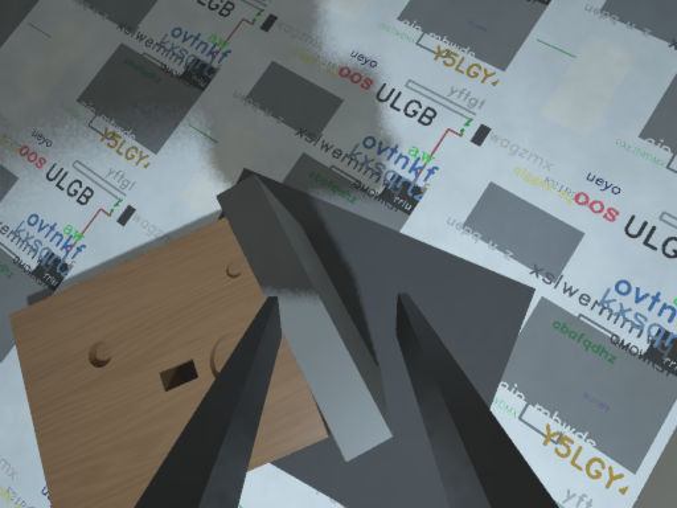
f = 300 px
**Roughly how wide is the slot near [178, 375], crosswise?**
approx. 1.5 cm

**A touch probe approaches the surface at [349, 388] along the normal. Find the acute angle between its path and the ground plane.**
approx. 90°

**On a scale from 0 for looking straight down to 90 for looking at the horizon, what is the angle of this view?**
approx. 10°

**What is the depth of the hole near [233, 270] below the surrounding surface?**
approx. 0.4 cm

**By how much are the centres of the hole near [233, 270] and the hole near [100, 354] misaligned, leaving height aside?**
approx. 12.2 cm

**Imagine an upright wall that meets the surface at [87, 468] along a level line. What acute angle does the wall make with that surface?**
approx. 90°

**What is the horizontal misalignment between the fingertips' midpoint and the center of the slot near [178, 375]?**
approx. 14.0 cm

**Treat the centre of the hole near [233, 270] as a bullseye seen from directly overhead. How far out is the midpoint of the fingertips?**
approx. 9.6 cm

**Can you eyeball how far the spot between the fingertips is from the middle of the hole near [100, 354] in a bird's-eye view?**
approx. 19.9 cm

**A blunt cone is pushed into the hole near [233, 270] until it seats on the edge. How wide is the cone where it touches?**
approx. 1.2 cm

